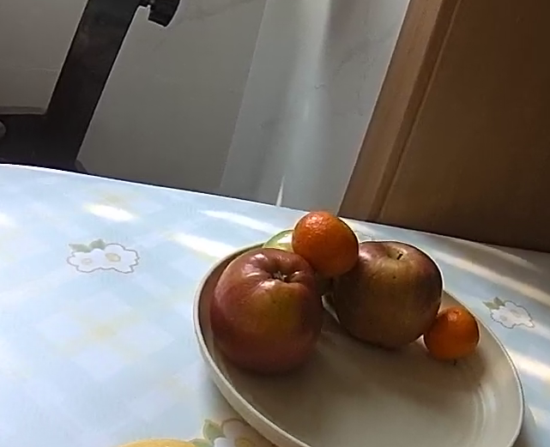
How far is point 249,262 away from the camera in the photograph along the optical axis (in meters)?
0.327

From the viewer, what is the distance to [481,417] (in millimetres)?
346

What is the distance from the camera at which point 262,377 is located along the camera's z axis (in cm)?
33.1

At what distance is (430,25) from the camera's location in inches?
20.32

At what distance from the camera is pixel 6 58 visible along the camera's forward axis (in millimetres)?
1010

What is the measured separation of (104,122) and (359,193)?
642 millimetres

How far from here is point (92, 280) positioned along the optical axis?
0.374 m

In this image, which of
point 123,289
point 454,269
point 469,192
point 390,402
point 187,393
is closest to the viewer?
point 187,393

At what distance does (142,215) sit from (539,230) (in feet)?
1.365

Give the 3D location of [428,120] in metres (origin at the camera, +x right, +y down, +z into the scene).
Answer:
(0.135, -0.093, 0.550)

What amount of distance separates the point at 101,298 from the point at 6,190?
5.62 inches

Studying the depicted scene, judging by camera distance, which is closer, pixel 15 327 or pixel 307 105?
pixel 15 327

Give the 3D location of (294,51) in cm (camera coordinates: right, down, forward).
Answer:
(3.2, -24.9, 90.0)

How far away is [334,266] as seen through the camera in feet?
1.143

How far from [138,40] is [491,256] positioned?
734 millimetres

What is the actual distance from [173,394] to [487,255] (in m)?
0.357

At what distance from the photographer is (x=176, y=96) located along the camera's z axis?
112.4 cm

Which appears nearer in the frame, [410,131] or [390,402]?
[390,402]

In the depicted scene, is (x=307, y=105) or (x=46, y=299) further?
(x=307, y=105)

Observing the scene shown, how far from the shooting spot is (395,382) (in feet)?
1.175

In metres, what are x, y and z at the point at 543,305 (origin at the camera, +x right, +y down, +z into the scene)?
(0.229, 0.061, 0.508)

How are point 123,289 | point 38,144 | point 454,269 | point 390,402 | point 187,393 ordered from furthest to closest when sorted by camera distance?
1. point 38,144
2. point 454,269
3. point 123,289
4. point 390,402
5. point 187,393

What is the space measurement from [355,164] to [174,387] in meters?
0.392
